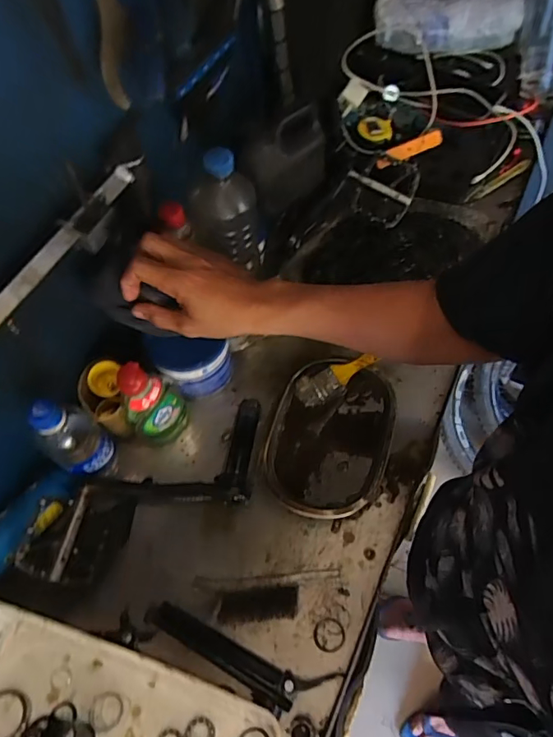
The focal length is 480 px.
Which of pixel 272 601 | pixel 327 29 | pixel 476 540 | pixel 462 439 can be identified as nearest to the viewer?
pixel 476 540

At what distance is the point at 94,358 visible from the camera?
591 mm

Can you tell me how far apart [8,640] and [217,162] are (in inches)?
21.57

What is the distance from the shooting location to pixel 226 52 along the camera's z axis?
0.581 metres

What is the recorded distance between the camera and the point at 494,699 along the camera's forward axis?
1.432ft

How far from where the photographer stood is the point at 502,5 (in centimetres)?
81.3

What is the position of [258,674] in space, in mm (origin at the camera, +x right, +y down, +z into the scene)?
(-19, 332, 505)

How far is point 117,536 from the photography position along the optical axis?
1.903ft

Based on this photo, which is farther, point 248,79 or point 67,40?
point 248,79

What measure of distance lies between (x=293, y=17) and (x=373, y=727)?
5.022 ft

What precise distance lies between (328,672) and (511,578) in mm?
243

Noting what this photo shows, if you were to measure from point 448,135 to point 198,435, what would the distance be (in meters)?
0.616

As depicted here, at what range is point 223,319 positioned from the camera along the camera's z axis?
49.4 cm

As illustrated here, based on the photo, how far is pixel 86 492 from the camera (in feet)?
1.891

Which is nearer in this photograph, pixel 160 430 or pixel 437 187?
pixel 160 430

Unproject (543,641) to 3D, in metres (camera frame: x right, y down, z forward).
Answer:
(0.192, 0.196, 0.325)

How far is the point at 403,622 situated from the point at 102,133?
1.206 m

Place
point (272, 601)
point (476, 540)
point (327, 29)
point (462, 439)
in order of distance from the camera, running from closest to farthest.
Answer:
point (476, 540), point (272, 601), point (327, 29), point (462, 439)

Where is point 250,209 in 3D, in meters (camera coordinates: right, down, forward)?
(-0.028, -0.174, 0.552)

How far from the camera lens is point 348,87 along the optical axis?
2.773 feet

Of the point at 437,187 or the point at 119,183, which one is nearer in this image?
the point at 119,183

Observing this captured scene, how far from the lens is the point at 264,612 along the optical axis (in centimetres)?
52.4

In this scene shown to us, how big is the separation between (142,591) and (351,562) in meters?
0.245
